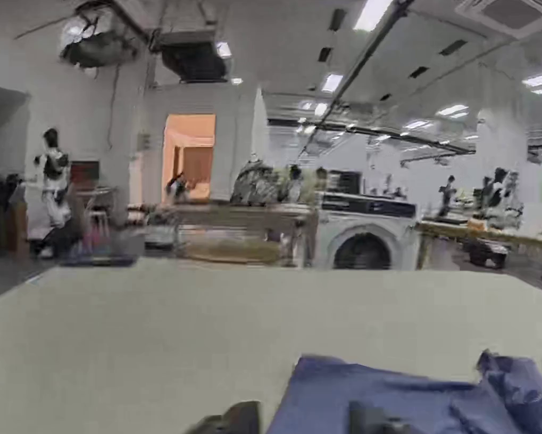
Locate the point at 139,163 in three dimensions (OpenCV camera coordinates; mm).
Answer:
(-2809, -1214, 6135)

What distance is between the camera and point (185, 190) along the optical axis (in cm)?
394.0

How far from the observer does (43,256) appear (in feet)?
9.926

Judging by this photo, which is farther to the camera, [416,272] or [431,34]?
[431,34]

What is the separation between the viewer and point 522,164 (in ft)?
17.861

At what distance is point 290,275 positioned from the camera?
1.070m

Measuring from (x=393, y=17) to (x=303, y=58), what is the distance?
17.949 ft

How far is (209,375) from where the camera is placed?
17.65 inches

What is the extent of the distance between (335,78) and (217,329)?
7.296 meters

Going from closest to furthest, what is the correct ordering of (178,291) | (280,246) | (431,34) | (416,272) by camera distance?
(178,291) → (416,272) → (280,246) → (431,34)

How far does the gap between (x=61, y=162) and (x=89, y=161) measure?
198.4 cm

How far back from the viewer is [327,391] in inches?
16.34

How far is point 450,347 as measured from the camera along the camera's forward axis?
1.817ft

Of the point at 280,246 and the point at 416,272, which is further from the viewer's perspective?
the point at 280,246

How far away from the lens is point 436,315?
0.727 metres

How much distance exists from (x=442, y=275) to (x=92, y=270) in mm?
1360

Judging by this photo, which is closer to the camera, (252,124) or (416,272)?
(416,272)

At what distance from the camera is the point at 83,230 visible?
377.0cm

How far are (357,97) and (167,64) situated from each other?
19.108 ft

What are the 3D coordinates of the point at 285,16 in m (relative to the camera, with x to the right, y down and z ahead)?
(0.242, -5.135, 6.734)

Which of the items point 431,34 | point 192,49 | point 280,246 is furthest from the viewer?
point 431,34

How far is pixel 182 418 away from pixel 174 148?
6.835 metres

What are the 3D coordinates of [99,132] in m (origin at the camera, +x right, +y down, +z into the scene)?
(-3.512, -1.861, 5.583)
